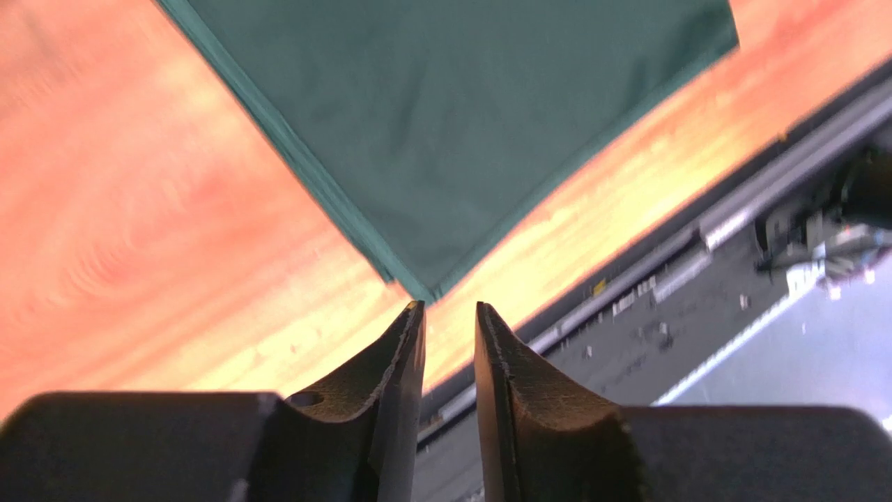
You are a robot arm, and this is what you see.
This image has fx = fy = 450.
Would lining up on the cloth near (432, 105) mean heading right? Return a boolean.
False
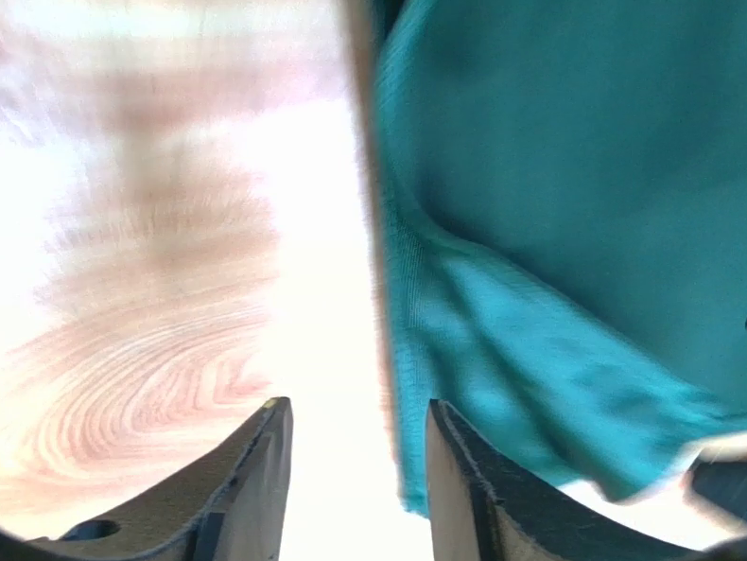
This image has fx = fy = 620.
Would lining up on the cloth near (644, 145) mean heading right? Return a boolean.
True
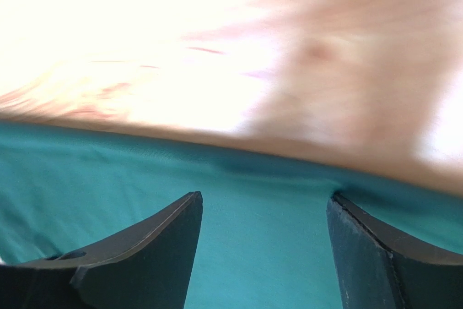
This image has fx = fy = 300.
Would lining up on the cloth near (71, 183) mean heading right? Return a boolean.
False
